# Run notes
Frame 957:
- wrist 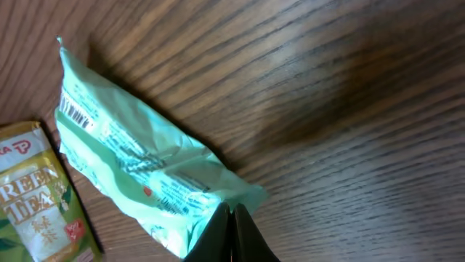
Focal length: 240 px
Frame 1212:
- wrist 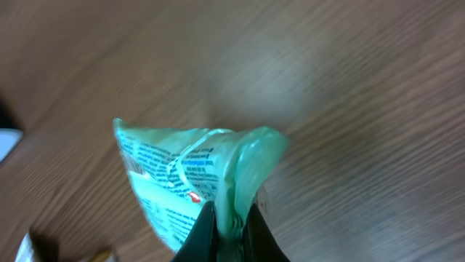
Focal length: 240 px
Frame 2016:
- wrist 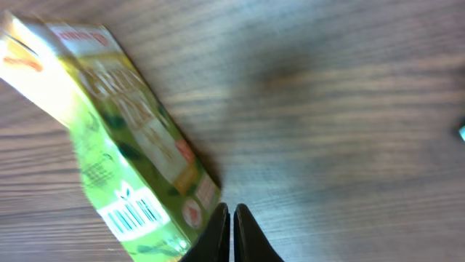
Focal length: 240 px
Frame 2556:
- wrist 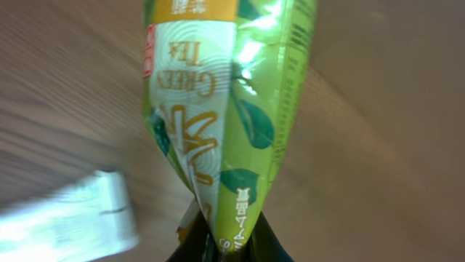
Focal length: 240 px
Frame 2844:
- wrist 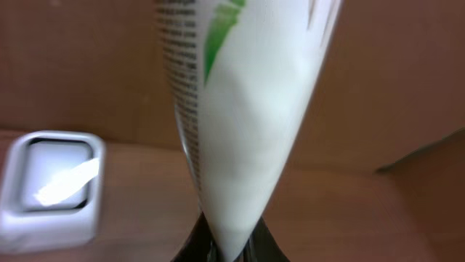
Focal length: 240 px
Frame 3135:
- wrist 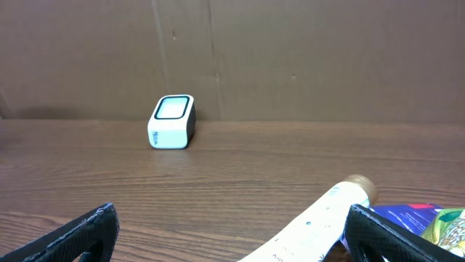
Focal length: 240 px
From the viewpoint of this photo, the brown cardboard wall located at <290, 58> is 545 mm away.
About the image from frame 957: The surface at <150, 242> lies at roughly 177 mm from the camera.
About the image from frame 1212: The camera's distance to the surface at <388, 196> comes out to 226 mm.
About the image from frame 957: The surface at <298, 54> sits 94 mm from the camera.
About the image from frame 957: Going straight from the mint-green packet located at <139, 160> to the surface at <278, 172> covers 66 mm.
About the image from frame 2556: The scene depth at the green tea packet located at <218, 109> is 61 mm.
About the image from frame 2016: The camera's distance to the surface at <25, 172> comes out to 186 mm.
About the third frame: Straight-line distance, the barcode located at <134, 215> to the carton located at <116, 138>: 38 mm.
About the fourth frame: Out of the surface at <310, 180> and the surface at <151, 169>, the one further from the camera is the surface at <310, 180>.
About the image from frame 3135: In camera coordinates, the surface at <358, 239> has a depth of 86 mm.
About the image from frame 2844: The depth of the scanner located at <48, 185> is 263 mm.
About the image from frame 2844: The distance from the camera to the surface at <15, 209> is 246 mm.
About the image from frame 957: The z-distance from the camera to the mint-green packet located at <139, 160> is 106 mm.
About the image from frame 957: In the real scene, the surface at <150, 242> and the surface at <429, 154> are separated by 179 mm, point to point.
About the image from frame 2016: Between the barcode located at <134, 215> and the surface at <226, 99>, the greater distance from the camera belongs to the surface at <226, 99>.
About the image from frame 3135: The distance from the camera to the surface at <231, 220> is 330 mm.
